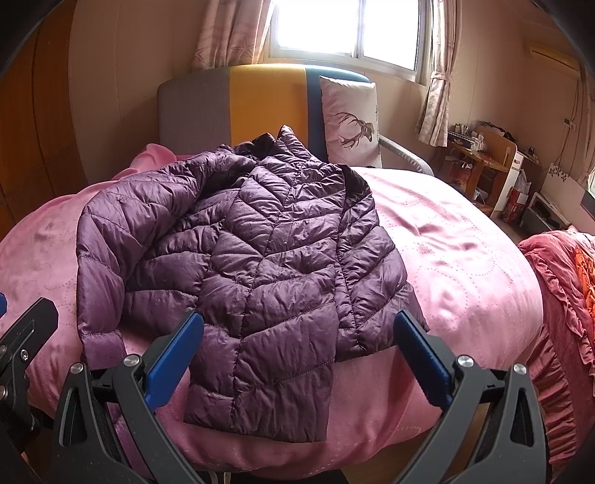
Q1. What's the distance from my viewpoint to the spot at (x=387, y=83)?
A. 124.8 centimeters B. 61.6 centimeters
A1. A. 124.8 centimeters

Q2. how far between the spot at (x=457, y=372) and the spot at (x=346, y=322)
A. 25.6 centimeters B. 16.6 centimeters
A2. B. 16.6 centimeters

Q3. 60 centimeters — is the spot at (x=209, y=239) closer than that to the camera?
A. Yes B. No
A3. A. Yes

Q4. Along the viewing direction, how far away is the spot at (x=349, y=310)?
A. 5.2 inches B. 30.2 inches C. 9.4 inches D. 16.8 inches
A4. C. 9.4 inches

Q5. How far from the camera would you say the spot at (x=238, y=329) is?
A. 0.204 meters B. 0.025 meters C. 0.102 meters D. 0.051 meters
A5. A. 0.204 meters

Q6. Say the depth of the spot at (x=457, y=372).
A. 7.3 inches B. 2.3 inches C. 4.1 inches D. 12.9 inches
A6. B. 2.3 inches

